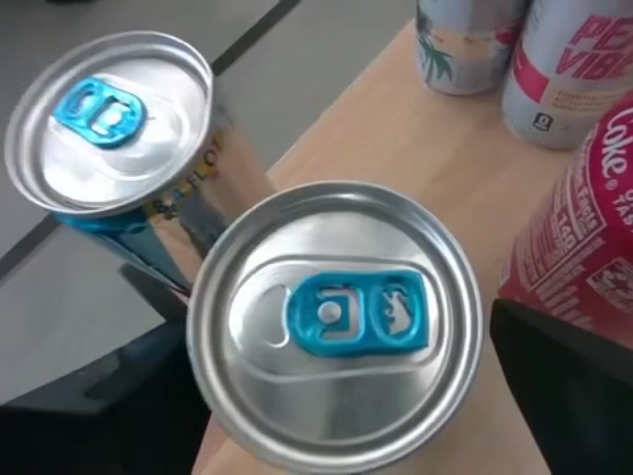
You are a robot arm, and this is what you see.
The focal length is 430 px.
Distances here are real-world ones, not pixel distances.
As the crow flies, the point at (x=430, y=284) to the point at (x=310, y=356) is 0.027 m.
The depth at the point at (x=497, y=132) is 0.234 m.
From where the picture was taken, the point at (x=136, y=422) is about 0.063 m away.
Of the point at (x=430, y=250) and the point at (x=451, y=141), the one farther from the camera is the point at (x=451, y=141).
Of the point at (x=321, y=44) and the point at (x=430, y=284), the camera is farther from the point at (x=321, y=44).
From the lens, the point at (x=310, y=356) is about 0.077 m away.
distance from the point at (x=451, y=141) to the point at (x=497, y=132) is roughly 0.025 m
